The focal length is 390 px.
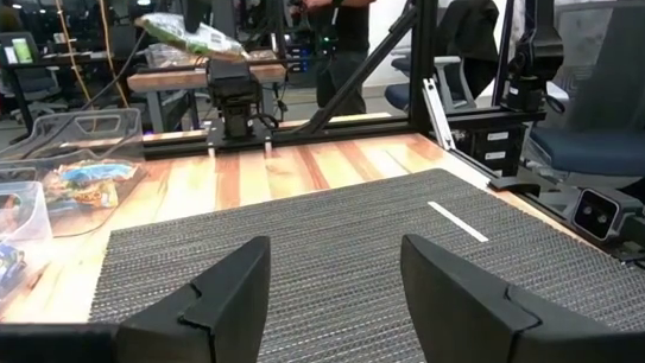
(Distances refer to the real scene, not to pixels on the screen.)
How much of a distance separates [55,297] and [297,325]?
0.785 ft

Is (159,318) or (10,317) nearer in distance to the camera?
(159,318)

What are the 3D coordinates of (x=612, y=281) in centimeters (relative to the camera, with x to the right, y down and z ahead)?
(26.4, 9.2, 36.0)

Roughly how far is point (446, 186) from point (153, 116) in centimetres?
172.4

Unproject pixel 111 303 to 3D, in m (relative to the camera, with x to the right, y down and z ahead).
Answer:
(-0.197, 0.113, 0.344)

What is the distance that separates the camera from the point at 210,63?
2.174 feet

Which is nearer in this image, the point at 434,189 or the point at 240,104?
the point at 434,189

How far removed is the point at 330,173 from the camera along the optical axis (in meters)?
0.62

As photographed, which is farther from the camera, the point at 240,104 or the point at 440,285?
the point at 240,104

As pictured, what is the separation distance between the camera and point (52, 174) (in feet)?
1.41

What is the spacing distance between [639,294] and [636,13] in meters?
1.89

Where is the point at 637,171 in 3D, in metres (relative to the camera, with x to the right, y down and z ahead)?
(1.234, -0.040, 1.560)

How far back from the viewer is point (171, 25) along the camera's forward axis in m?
0.41

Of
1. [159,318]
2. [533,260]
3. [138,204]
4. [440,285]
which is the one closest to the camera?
[159,318]

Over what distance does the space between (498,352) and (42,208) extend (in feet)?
1.55

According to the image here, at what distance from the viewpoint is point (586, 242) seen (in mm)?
420

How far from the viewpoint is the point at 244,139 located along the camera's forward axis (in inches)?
28.47

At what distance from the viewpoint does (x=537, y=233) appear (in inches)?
17.33

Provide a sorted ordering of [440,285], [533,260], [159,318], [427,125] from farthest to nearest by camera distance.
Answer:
1. [427,125]
2. [533,260]
3. [440,285]
4. [159,318]

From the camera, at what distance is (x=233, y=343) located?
7.0 centimetres

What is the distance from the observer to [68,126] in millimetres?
660

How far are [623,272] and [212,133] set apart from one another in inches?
25.83

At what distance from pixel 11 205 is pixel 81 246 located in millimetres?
86
